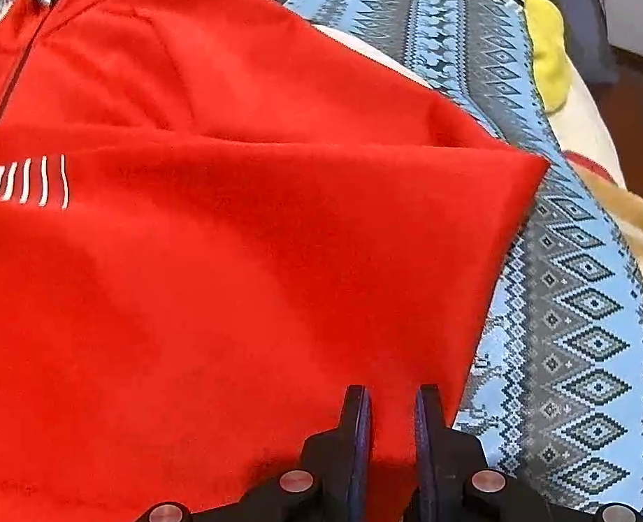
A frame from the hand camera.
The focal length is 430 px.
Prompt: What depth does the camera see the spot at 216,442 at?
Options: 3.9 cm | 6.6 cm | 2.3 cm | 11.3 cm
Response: 11.3 cm

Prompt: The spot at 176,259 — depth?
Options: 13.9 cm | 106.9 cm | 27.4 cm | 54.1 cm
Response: 13.9 cm

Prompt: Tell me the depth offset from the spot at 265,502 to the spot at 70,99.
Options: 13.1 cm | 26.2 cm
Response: 13.1 cm

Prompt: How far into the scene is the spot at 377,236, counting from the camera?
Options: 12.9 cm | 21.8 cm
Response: 12.9 cm

